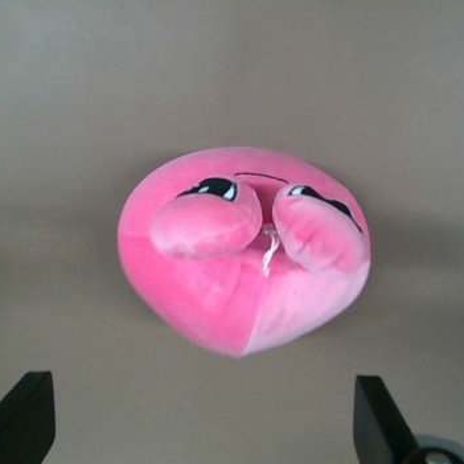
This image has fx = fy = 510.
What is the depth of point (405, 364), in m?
0.462
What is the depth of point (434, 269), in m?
0.446
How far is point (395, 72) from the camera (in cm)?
41.8
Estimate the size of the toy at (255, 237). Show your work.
Real span ≈ 18.3 cm
Endpoints: (141, 295), (348, 192)
Span in the image = √((348 − 141)² + (295 − 192)²) = 231 px
